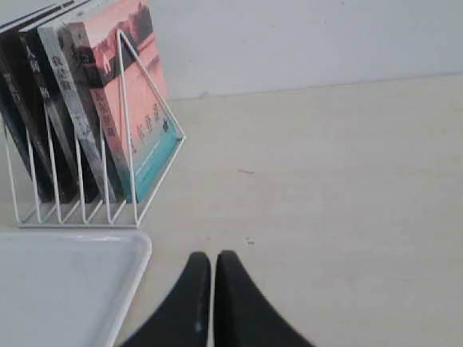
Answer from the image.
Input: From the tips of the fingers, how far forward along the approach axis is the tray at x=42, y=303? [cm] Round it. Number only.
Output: 21
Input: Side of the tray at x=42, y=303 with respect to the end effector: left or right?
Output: left
